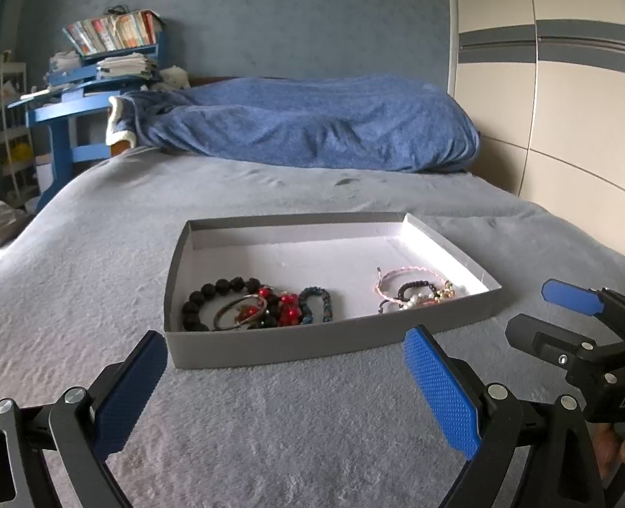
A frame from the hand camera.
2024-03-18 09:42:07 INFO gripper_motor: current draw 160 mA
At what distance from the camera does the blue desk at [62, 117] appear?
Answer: 100.7 cm
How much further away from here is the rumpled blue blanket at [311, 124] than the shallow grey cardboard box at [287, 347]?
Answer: 75.8 cm
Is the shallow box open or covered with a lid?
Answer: The box is open, with no lid on it.
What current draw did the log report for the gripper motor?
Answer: The log reported a current draw of 160 mA.
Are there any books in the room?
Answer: Yes, there is a row of books on the blue furniture at the back left.
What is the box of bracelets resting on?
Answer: It is resting on a bed with a soft grey cover.
